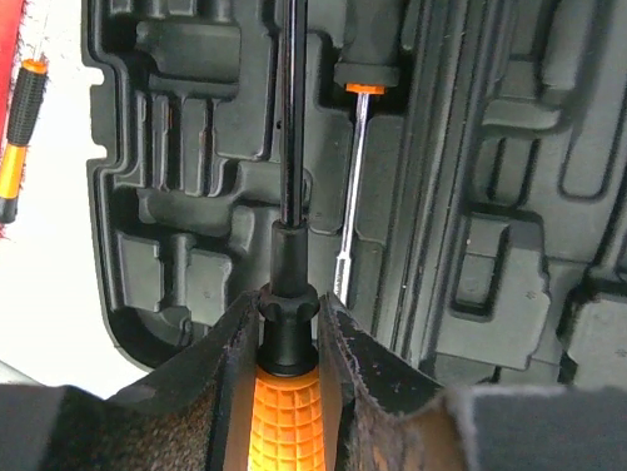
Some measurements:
Query: In three-dimensional space, how far apart are the spot at pixel <468, 152> and the spot at pixel <51, 108>?
Result: 0.21 metres
Query: In three-dimensional space, how far apart are the spot at pixel <562, 380> and the spot at pixel <295, 20>?
Result: 0.18 metres
Query: In three-dimensional space, how far apart are the spot at pixel <468, 178> and the spot at pixel <467, 283>?
Result: 0.04 metres
Query: how far away is the spot at pixel <468, 152> from the camera in this shot
Result: 0.18 metres
